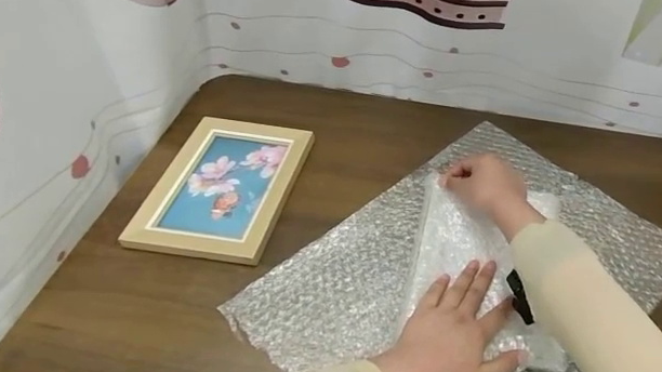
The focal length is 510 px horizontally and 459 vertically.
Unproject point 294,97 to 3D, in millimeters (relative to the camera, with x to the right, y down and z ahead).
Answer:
(-50, -139, 754)

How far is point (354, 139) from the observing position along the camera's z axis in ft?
2.256

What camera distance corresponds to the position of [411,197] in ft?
2.060

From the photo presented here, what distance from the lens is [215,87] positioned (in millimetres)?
780

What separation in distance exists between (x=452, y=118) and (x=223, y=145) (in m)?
0.300

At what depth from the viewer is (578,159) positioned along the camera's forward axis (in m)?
0.645

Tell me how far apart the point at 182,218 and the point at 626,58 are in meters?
0.552

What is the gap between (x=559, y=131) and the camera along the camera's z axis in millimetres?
665

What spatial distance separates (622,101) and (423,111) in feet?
0.912

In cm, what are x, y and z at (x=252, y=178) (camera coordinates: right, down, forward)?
(-8.9, -1.3, 66.8)

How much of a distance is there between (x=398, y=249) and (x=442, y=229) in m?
0.057

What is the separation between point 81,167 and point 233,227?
0.537 ft

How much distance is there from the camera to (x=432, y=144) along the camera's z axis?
67.9 centimetres

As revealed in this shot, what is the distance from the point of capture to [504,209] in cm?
47.4

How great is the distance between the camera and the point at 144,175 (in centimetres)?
69.1

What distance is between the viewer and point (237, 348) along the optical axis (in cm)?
55.7

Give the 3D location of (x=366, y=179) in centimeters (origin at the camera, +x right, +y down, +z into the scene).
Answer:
(4.4, -0.8, 66.1)
